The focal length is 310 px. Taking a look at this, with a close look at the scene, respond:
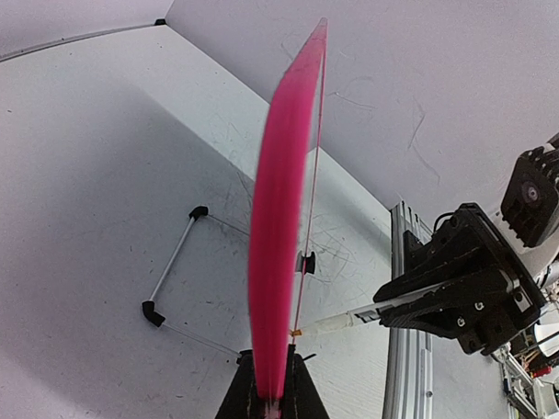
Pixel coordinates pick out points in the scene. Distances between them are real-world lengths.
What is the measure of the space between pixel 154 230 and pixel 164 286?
63 mm

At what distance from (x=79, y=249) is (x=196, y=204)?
156 mm

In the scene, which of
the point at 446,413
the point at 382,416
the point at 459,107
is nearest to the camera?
the point at 382,416

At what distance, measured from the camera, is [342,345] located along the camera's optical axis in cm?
37.7

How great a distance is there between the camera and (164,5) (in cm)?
59.1

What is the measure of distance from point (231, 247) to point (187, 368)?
0.155m

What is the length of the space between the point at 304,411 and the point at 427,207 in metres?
0.764

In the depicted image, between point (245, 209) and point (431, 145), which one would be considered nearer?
point (245, 209)

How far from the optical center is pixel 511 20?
17.39 inches

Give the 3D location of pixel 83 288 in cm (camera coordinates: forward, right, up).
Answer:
(22.8, -16.9, -6.9)

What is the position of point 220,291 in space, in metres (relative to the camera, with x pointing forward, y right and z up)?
(0.318, -0.062, -0.087)

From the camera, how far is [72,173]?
280 millimetres

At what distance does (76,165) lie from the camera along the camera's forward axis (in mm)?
288

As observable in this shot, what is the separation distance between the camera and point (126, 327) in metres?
0.234

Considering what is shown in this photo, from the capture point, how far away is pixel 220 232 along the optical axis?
367mm

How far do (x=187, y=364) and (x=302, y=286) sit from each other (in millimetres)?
191

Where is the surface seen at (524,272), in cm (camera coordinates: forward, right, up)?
(15.5, 15.6, -4.0)

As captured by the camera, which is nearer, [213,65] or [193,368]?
[193,368]

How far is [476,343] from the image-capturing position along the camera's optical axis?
0.173m

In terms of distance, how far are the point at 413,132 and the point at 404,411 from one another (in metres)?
0.554

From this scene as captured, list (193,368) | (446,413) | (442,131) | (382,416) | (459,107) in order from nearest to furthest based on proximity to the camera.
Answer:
1. (193,368)
2. (382,416)
3. (446,413)
4. (459,107)
5. (442,131)

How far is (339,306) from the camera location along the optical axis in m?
0.420

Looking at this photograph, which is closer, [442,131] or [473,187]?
[442,131]
